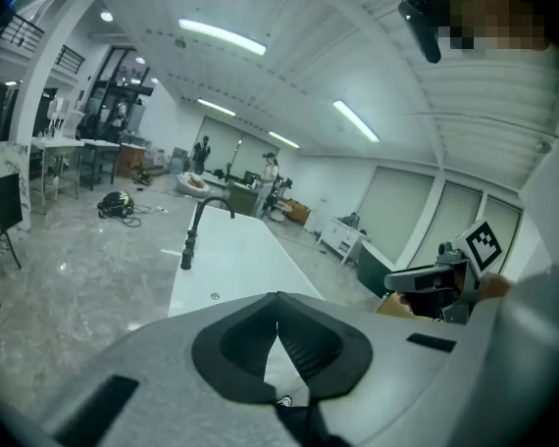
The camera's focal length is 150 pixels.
What distance separates the spot at (368,139) from the camera? Measure in m. Answer in JSON. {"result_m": 3.00}
Camera distance of the spot at (259,104)? Measure in m. Answer in JSON. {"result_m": 3.38}
How far away does the spot at (332,108) sit from the point where this was shot? Measure in m. Answer in JSON. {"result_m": 2.48}
From the camera, how far is the spot at (407,203)? Measure in m. Answer in JSON. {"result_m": 2.74}
Tell me the distance from the viewpoint to the spot at (163,292). Measure in m. Answer in JSON. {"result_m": 0.90}
